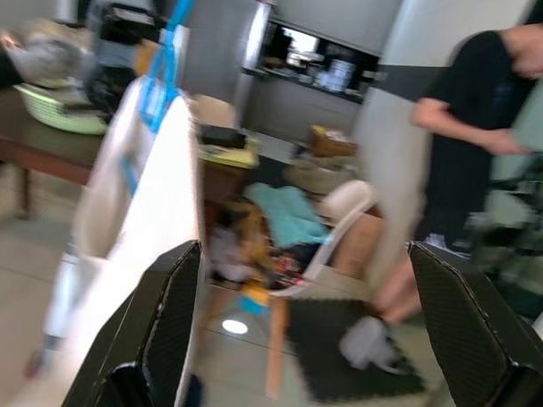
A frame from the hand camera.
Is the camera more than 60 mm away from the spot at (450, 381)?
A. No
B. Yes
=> B. Yes
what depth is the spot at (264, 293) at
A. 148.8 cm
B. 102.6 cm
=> B. 102.6 cm
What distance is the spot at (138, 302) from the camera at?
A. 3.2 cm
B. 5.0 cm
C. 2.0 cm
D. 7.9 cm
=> D. 7.9 cm
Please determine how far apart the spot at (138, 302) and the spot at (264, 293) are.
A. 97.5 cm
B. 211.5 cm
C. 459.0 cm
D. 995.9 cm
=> A. 97.5 cm
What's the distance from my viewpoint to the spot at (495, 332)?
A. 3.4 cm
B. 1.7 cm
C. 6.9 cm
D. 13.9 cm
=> C. 6.9 cm
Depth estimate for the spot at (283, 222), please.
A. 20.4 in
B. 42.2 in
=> B. 42.2 in
